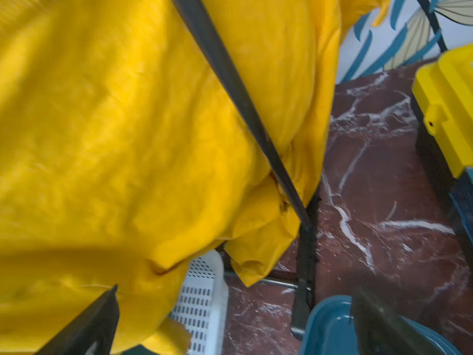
For the tool tip to get to the cloth at 86,167, move it 4 inches left, 1 inch up and 3 inches forward.
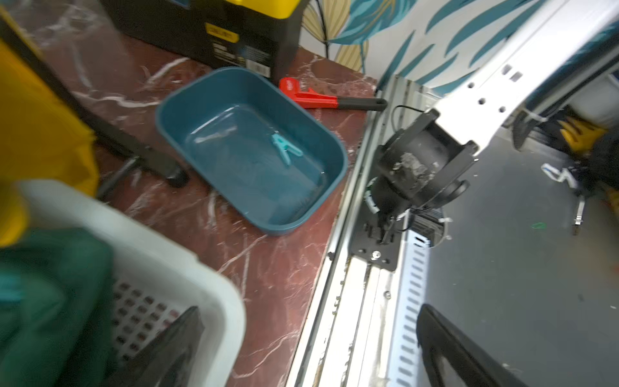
For the tool tip to get to the dark blue tray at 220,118, move it 6 inches left, 1 inch up and 12 inches forward.
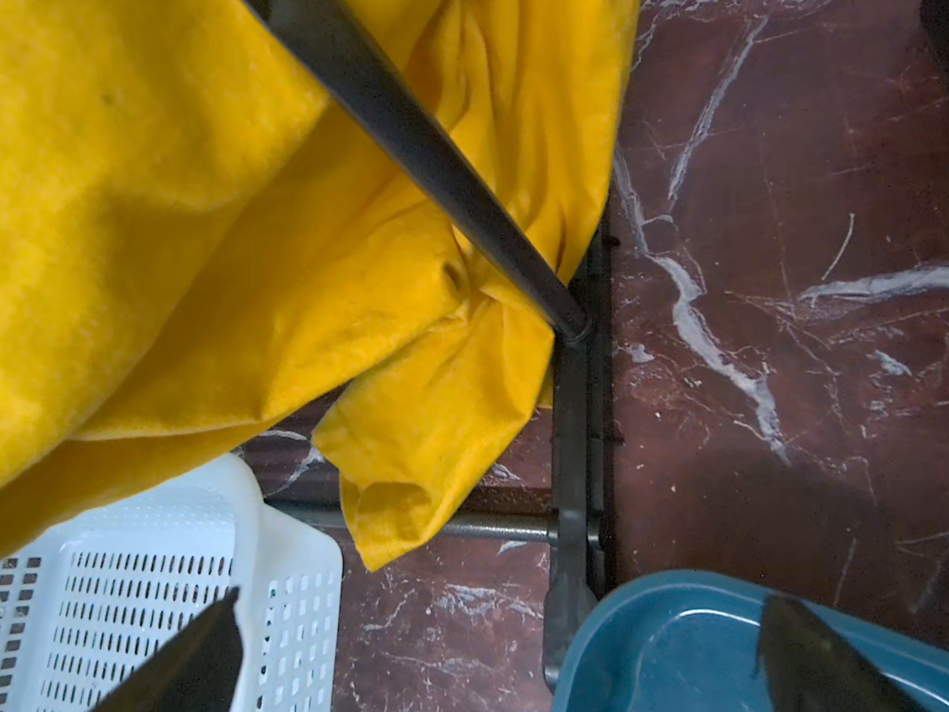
For the tool tip to get to the cloth at 91,243, move it 3 inches left, 2 inches up and 1 inch forward.
